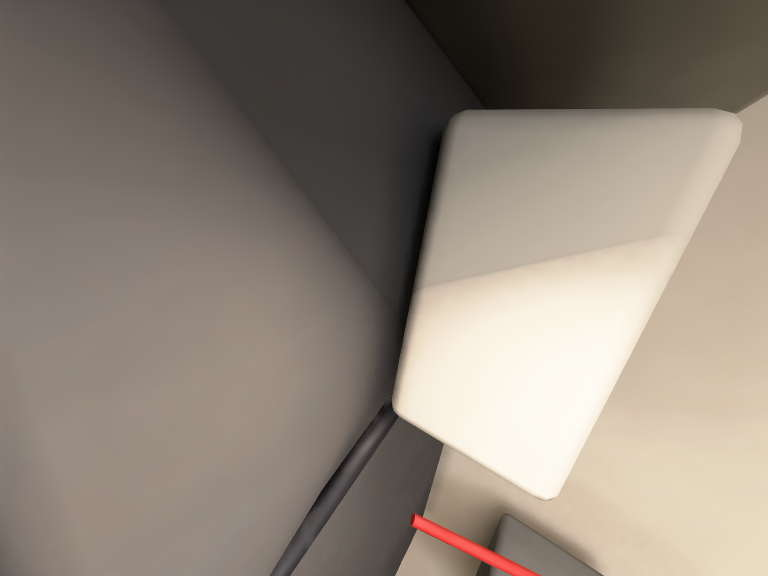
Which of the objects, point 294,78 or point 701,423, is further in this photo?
point 701,423

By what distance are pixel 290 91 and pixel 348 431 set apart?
250 millimetres

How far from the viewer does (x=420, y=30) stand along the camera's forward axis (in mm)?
166

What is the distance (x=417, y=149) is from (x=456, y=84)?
0.074 metres

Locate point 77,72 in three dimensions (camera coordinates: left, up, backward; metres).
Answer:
(0.072, 0.051, -0.065)

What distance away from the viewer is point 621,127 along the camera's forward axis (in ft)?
0.432

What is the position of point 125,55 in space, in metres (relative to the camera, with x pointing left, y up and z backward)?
(0.066, 0.060, -0.071)

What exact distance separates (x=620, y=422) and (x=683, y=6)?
30.32 inches

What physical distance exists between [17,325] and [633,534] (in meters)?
1.069

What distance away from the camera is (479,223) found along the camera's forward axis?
0.175 meters

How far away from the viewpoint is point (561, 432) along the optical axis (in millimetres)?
174

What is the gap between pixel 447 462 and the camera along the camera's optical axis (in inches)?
35.69

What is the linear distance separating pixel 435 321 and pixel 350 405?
0.106m

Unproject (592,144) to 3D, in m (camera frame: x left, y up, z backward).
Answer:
(-0.104, 0.071, -0.138)

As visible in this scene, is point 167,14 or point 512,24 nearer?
point 167,14

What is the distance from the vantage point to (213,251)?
0.341ft

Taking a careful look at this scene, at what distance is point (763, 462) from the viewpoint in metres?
0.515

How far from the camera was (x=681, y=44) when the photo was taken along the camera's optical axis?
14.8 cm

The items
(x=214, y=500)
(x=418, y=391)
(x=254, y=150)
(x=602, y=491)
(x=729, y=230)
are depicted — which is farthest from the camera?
(x=602, y=491)

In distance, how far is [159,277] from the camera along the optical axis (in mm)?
92

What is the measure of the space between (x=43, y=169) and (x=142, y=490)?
117 mm

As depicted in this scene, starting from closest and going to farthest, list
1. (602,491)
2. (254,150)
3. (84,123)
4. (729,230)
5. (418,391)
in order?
(84,123) < (254,150) < (418,391) < (729,230) < (602,491)

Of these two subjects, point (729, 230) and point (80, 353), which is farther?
point (729, 230)
